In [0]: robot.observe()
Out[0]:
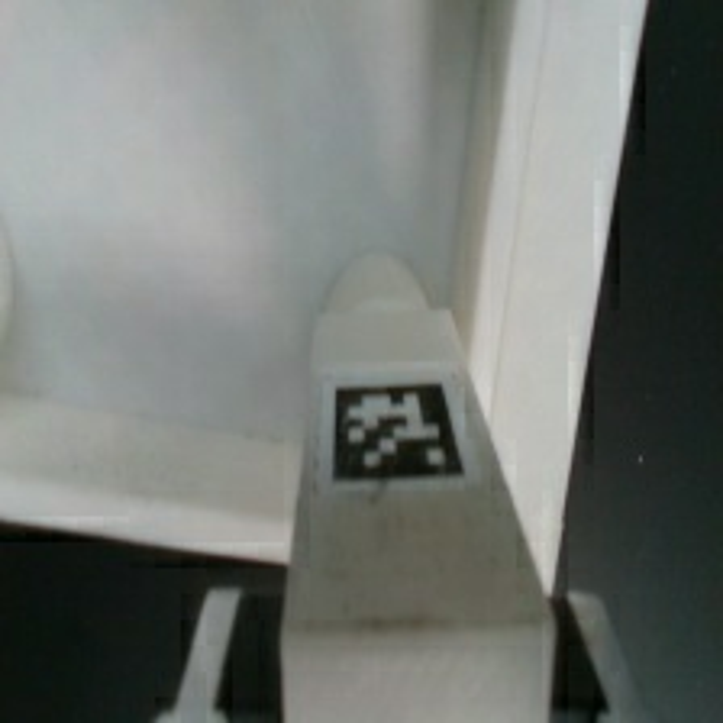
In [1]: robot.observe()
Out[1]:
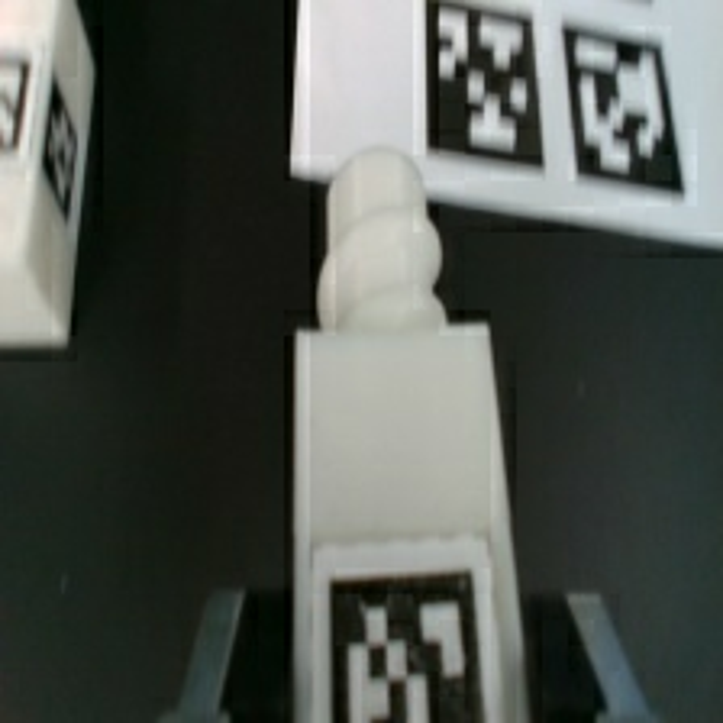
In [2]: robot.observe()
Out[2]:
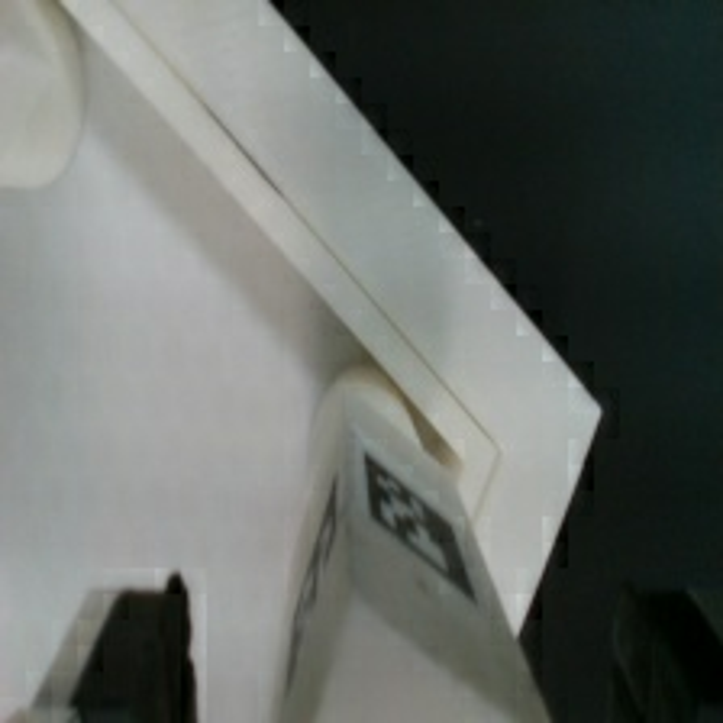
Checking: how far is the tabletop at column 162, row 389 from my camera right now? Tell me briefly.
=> 15.5 centimeters.
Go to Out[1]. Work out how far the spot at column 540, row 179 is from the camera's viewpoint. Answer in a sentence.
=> The spot at column 540, row 179 sits about 20.1 centimeters away.
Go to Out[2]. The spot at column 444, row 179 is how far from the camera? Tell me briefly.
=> 15.9 centimeters, roughly.
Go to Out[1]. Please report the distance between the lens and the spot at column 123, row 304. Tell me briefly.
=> Maybe 16.6 centimeters.
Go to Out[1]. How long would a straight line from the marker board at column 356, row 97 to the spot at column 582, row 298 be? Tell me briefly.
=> Around 9.6 centimeters.
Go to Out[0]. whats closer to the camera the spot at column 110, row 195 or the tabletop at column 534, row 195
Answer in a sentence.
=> The tabletop at column 534, row 195 sits closer.
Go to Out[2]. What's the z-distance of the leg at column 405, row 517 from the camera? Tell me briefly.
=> Somewhere near 8.9 centimeters.
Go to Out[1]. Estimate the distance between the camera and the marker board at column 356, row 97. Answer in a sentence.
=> I'd say 19.8 centimeters.
